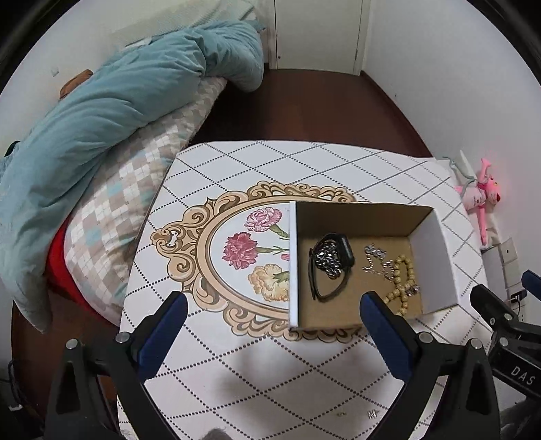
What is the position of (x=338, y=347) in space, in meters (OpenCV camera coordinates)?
(0.074, 0.137, 0.189)

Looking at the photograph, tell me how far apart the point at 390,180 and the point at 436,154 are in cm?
93.9

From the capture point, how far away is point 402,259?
0.230 meters

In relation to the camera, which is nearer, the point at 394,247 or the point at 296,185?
the point at 394,247

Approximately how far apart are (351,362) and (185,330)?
19.1 centimetres

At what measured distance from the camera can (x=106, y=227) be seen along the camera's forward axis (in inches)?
10.15

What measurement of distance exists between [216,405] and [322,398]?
11.6cm

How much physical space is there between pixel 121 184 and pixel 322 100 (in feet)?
4.763

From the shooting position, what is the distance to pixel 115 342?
0.179 feet

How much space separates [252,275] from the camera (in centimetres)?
23.8

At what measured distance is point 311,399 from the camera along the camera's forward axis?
15.8 centimetres

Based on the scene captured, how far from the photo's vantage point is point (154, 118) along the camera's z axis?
14.76 inches

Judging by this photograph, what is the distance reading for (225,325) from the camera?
0.208 m

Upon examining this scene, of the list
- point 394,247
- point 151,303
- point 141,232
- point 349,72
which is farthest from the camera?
point 349,72

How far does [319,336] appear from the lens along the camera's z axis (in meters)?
0.197

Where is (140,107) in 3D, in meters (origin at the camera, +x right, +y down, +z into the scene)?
(-0.251, -0.221, 0.308)

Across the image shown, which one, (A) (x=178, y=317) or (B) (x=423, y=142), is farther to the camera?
(B) (x=423, y=142)
